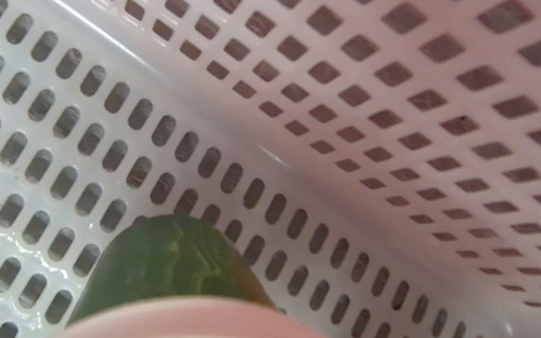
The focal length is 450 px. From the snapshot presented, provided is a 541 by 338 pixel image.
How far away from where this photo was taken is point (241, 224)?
0.156 m

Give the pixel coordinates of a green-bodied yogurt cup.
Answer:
(171, 270)

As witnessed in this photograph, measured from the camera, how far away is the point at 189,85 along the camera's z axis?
5.66 inches

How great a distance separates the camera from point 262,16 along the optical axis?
0.357 ft

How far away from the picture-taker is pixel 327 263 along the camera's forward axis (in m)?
0.169

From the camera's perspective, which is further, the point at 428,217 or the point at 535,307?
the point at 535,307

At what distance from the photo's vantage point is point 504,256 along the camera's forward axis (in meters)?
0.160

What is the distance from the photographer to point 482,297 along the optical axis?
0.189m

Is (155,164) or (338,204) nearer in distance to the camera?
(155,164)

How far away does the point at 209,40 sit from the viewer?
124 millimetres

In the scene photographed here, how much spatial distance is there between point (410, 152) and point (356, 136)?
15mm

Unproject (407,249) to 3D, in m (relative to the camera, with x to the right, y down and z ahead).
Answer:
(0.047, 0.026, 0.180)

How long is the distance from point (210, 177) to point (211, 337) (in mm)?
92

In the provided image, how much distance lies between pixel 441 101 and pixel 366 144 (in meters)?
0.030

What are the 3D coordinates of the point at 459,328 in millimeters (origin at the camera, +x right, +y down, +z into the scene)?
(68, 55, 194)

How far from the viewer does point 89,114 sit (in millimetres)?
136

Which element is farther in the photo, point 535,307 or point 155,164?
point 535,307

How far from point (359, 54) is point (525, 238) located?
7.6cm
